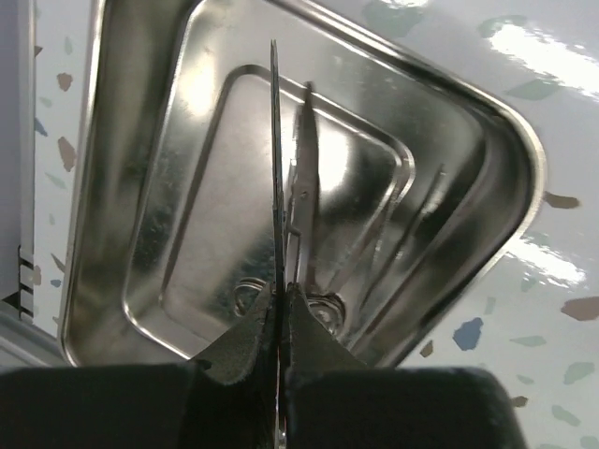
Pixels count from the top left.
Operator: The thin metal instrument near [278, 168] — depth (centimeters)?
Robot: Around 17 cm.
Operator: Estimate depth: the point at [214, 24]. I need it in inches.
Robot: Looks like 6 in.
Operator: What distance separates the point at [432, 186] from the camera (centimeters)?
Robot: The depth is 16 cm.
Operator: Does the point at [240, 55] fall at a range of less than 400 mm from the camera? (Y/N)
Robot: Y
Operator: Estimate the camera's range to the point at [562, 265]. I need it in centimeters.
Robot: About 16 cm.
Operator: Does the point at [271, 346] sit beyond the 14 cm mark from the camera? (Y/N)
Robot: N
